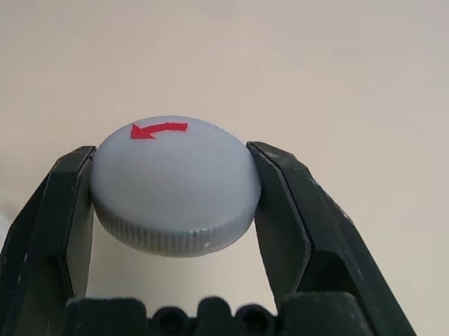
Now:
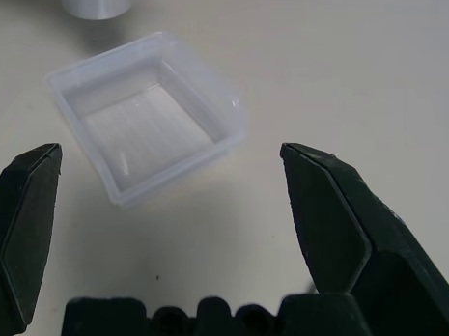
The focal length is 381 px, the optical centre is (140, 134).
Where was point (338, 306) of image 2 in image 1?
on the gripper
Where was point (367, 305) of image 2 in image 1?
on the gripper
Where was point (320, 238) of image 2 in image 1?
on the gripper
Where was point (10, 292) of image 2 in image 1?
on the gripper
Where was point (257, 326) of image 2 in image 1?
on the gripper
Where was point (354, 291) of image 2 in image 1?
on the gripper
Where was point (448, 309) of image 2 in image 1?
on the gripper
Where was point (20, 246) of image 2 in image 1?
on the gripper
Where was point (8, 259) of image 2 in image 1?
on the gripper
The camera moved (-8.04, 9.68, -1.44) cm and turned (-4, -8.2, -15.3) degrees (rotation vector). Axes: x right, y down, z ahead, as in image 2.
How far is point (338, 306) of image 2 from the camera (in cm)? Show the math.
In image 1: it moves with the camera, so can't triangulate
Depth ~ 5.9 cm
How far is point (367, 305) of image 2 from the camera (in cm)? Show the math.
In image 1: it moves with the camera, so can't triangulate
Depth ~ 7.9 cm
